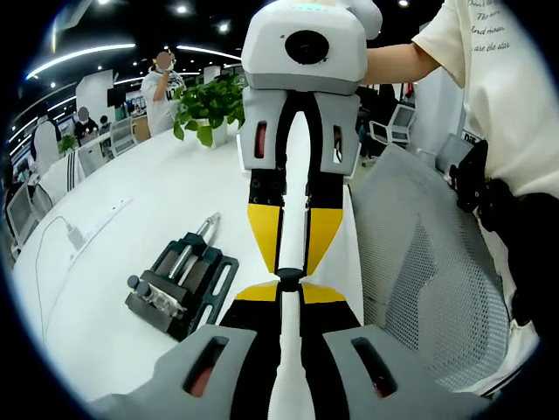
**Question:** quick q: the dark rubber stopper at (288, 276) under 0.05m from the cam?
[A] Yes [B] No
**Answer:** [B]

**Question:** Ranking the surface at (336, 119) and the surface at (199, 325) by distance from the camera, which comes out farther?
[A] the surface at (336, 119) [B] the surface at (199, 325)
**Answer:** [B]

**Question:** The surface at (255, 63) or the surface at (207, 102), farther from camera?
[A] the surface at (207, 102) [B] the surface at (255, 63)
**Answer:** [A]

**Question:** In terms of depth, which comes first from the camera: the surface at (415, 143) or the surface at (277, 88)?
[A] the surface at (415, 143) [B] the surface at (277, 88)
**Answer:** [B]

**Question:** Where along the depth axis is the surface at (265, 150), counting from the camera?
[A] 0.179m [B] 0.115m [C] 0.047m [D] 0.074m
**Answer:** [B]

